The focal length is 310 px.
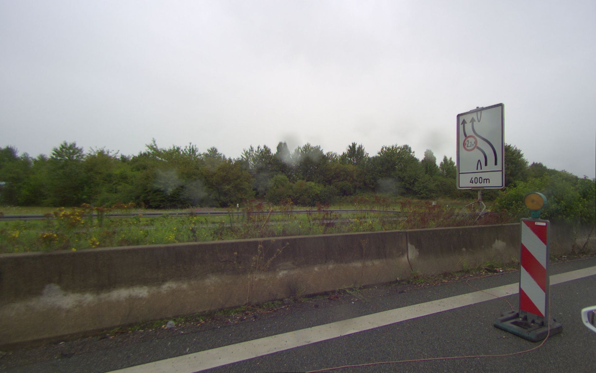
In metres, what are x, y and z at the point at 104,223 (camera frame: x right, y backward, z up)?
(-3.10, -4.83, -0.53)

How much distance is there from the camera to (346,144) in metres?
73.5

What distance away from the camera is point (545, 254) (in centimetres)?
704

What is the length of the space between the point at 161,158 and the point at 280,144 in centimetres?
3324

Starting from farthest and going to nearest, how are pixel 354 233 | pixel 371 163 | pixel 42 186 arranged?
pixel 371 163 > pixel 42 186 > pixel 354 233

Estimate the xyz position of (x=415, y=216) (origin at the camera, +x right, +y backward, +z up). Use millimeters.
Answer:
(2394, -6346, -561)

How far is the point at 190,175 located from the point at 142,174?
466 cm

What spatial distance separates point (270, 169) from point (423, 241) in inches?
2398

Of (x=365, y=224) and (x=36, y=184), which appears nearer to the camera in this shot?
(x=365, y=224)

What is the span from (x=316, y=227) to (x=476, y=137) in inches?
219

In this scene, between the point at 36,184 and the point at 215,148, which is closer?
the point at 36,184

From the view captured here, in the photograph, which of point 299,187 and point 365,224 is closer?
point 365,224

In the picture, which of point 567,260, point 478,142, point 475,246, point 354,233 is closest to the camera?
point 354,233

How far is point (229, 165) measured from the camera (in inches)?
1432

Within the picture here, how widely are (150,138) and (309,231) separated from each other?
36.6m

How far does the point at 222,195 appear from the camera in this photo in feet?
116

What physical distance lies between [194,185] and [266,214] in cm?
3000

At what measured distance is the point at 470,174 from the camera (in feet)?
26.7

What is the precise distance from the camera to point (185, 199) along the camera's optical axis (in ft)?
108

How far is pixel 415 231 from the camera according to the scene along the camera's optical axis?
18.1ft

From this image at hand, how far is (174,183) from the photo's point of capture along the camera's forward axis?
3216cm

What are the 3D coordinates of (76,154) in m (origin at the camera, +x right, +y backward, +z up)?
(-26.94, -36.86, 3.91)

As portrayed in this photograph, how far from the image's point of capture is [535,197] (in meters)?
7.72
